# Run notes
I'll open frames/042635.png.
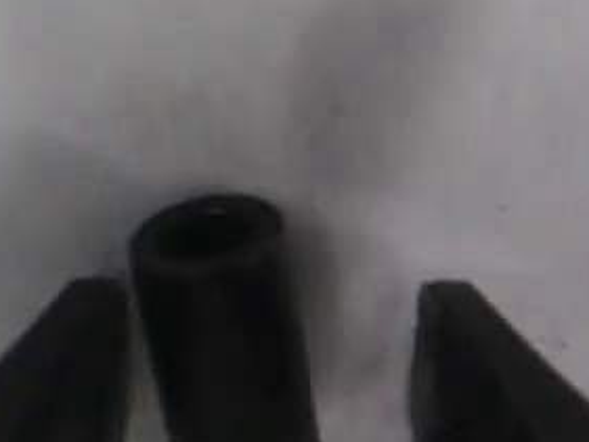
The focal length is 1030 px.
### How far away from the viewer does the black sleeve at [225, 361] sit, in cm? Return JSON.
{"value_cm": 11.5}

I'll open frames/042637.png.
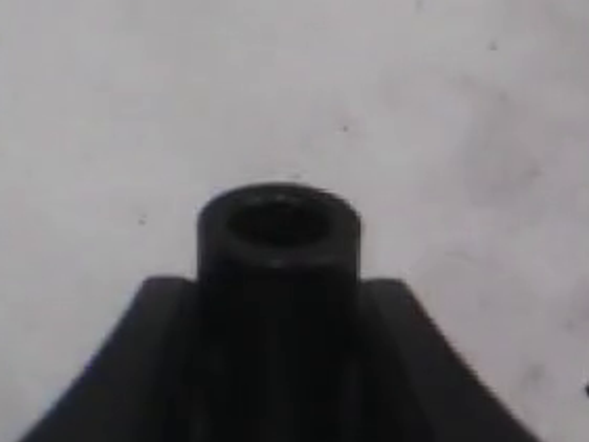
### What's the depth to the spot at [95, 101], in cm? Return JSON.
{"value_cm": 17.1}

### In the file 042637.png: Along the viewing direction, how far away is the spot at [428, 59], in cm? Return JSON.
{"value_cm": 18.1}

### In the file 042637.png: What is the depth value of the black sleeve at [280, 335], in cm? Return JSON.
{"value_cm": 10.7}

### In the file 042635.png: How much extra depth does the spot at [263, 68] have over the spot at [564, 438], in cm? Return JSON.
{"value_cm": 3.4}

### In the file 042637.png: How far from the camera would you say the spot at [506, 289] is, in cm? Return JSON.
{"value_cm": 18.1}

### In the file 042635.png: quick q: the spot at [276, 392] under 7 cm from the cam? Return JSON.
{"value": false}

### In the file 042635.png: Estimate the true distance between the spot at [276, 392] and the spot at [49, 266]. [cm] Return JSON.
{"value_cm": 3.3}

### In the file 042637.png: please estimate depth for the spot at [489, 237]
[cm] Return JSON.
{"value_cm": 18.1}

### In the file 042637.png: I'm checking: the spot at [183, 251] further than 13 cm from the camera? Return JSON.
{"value": true}

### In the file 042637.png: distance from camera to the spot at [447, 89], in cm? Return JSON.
{"value_cm": 18.1}

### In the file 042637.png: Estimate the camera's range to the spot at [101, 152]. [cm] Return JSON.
{"value_cm": 17.1}

